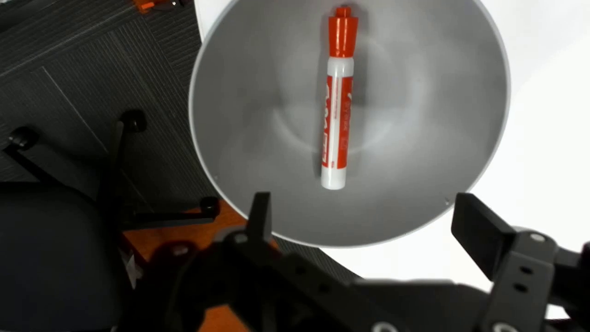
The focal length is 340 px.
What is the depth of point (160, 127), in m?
1.065
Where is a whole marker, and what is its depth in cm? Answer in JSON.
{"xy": [343, 23], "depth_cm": 20.6}
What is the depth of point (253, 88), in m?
0.226
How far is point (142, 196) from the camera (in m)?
1.199
